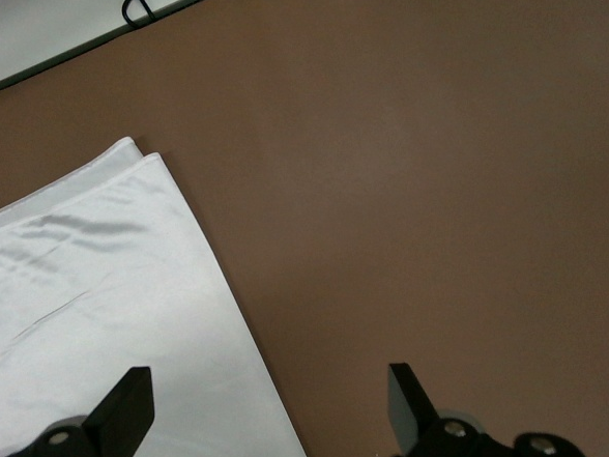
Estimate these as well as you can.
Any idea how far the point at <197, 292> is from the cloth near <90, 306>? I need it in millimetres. 159 millimetres
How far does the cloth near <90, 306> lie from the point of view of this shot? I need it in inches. 22.7 inches
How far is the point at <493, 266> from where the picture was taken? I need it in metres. 0.574 metres
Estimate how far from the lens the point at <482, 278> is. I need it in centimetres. 57.4 centimetres
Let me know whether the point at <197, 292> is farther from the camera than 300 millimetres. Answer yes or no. yes
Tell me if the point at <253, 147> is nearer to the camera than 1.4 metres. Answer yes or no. yes
